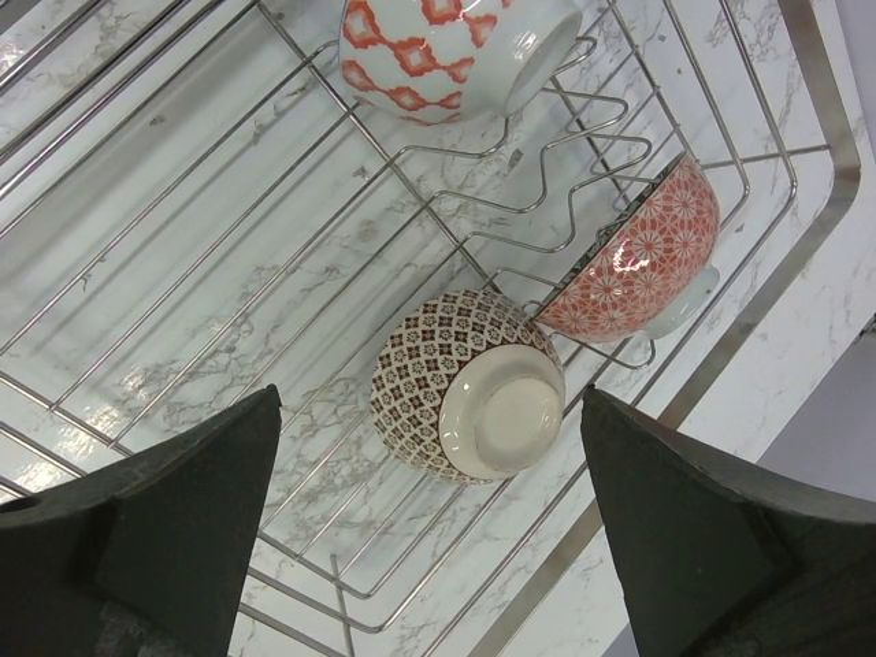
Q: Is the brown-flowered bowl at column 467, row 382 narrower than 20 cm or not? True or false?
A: true
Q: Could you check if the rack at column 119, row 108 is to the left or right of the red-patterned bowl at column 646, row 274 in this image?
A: left
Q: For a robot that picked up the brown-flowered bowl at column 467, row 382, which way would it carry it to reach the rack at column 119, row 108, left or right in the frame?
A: left
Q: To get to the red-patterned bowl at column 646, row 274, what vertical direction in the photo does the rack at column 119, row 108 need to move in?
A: down
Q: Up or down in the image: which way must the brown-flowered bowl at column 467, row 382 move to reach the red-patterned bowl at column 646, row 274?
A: up
